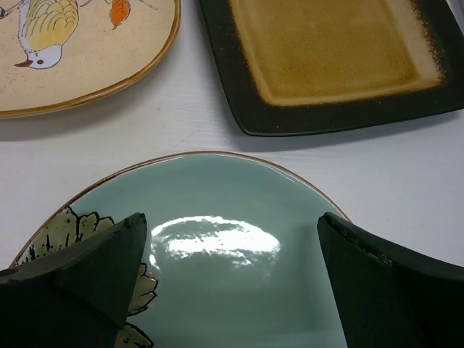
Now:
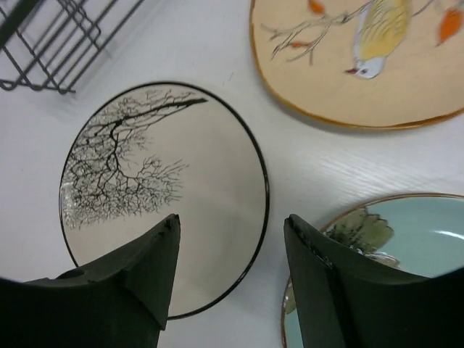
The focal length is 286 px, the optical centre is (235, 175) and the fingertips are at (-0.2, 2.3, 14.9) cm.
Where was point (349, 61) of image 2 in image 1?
[18, 54]
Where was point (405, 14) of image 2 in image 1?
[73, 5]
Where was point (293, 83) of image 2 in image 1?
out of view
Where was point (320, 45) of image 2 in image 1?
out of view
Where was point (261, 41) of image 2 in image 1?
out of view
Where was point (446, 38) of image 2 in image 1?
[119, 22]
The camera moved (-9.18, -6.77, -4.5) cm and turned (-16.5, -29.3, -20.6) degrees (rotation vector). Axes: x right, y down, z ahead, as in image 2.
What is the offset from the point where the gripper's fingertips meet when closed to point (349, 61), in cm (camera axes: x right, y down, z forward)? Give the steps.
In image 1: (18, 54)
Lens distortion: small
Corrected for the turn = (18, 54) rotated by (16.5, 29.3, 20.6) degrees = (240, -71)
Parallax in y = -71 - 61 = -132 px
Pixels from centre = -71 - 175 = -246 px
Depth = (focal length * move down - pixels from centre * move ahead) / parallax = (286 * (-6.77) - (-246) * (-4.5)) / (-132) = (-1936.22 - 1107) / (-132) = -3043.22 / (-132) = 23.1 cm
Right of the camera ~ 9.3 cm
Down from the camera ~ -9.4 cm
Offset = (right, down, depth) - fingertips = (9.3, -9.4, 23.1) - (-0.2, 2.3, 14.9) = (9.5, -11.7, 8.2) cm
Would closing now pinch that exact spot? no
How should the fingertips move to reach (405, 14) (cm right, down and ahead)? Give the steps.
In image 1: (73, 5)
Lens distortion: small
Corrected for the turn = (73, 5) rotated by (16.5, 29.3, 20.6) degrees = (307, -136)
Parallax in y = -136 - 14 = -150 px
Pixels from centre = -136 - 175 = -311 px
Depth = (focal length * move down - pixels from centre * move ahead) / parallax = (286 * (-6.77) - (-311) * (-4.5)) / (-150) = (-1936.22 - 1399.5) / (-150) = -3335.72 / (-150) = 22.2 cm
Right of the camera ~ 13.4 cm
Down from the camera ~ -12.6 cm
Offset = (right, down, depth) - fingertips = (13.4, -12.6, 22.2) - (-0.2, 2.3, 14.9) = (13.6, -14.9, 7.3) cm
Would closing now pinch that exact spot? no
